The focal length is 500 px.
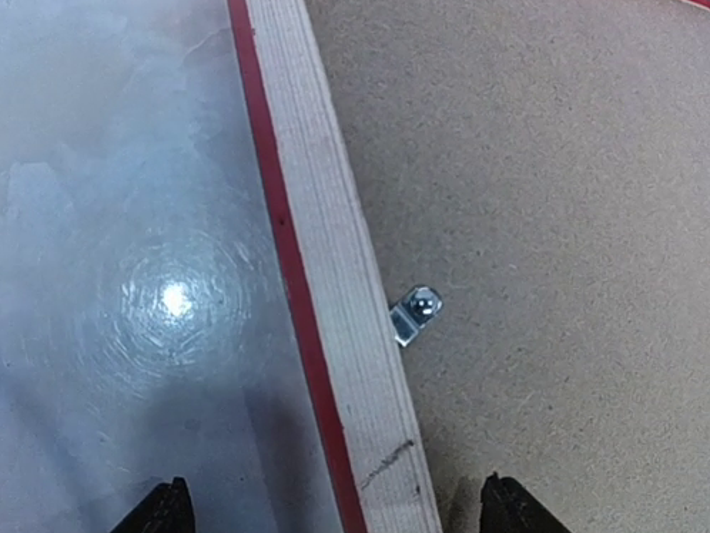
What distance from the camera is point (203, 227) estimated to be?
0.111 m

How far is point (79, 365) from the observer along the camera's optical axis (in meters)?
0.096

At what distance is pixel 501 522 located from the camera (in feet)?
0.275

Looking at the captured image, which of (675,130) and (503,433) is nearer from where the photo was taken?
(503,433)

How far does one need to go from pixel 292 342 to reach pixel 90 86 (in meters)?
0.082

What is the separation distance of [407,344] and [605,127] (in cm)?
10.3

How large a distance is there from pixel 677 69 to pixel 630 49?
0.107ft

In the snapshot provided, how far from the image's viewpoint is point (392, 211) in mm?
117

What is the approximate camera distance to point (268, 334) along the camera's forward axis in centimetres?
11.0

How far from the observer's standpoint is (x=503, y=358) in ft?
0.383

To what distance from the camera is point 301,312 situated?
103 mm

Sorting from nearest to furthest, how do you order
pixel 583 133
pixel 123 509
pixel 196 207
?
pixel 123 509
pixel 196 207
pixel 583 133

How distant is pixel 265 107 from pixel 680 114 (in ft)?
0.542

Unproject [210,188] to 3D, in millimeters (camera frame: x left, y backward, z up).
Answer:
(34, -114, 18)

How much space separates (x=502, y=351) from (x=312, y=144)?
0.065 m

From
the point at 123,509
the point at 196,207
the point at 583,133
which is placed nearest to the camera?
the point at 123,509

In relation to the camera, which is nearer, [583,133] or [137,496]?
[137,496]

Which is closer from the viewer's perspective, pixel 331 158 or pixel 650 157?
pixel 331 158

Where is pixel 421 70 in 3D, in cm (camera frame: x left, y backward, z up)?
(-1.9, -13.0, 5.4)

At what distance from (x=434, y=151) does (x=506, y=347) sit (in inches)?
2.03

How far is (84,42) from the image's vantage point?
11.2 cm

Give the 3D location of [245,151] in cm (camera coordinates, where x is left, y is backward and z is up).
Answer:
(2.6, -11.9, 2.8)

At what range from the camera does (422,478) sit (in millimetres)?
93
